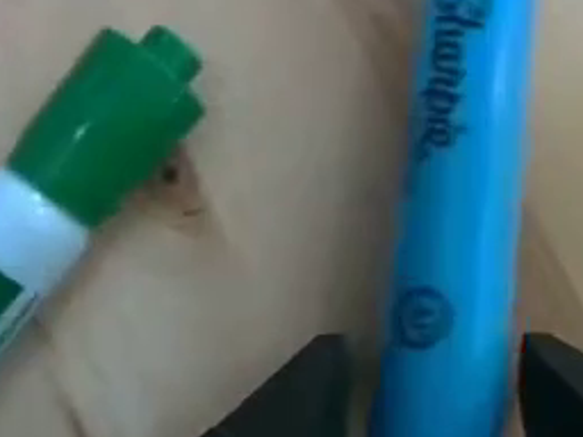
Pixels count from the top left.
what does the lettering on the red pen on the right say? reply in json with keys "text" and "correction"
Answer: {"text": "sharpie", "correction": "the pen on the right is blue, not red"}
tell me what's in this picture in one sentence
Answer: a blue sharpie and a green-capped marker with a white section are lying on a light wood-look surface, with dark gripper tips at the bottom edge.
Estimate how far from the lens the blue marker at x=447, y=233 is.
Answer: 9.5 centimeters
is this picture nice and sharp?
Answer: no, it's pretty soft and blurry overall.
